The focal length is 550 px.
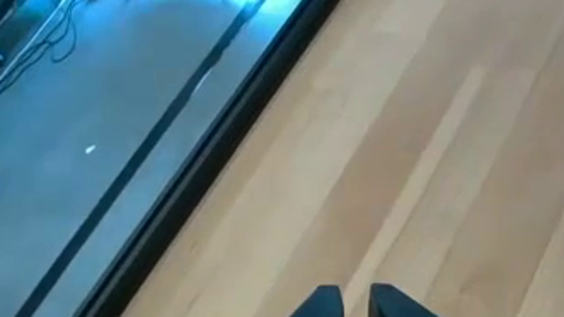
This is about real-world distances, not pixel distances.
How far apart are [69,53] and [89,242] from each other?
1.25m

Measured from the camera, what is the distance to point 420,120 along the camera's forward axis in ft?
1.27

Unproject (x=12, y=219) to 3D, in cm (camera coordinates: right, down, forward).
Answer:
(-101.5, 23.1, 208.5)

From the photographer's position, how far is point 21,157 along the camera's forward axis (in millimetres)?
2324

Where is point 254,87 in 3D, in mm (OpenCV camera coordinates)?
(-22, -57, 466)

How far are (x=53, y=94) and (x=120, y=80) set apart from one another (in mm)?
386

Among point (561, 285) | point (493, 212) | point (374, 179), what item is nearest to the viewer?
point (561, 285)

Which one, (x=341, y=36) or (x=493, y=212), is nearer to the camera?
(x=493, y=212)

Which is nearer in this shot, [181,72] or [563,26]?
[563,26]

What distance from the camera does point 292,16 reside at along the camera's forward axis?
0.50m

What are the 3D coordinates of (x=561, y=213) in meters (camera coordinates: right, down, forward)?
(0.156, 0.031, 0.303)

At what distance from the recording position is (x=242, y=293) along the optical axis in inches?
14.13

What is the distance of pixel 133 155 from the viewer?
79.28 inches

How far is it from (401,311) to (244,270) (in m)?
0.29

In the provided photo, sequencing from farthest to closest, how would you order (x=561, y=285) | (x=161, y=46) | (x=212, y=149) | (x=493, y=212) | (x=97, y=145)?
(x=161, y=46)
(x=97, y=145)
(x=212, y=149)
(x=493, y=212)
(x=561, y=285)

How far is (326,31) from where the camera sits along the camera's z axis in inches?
19.61

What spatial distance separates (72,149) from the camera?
220.3cm

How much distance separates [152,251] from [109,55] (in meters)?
2.30

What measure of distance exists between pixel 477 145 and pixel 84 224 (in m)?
1.74

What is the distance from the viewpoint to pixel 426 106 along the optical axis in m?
0.39

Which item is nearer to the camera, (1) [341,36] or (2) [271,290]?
(2) [271,290]

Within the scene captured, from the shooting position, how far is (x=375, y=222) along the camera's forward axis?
0.35 m

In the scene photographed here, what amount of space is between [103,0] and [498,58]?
2.83 metres
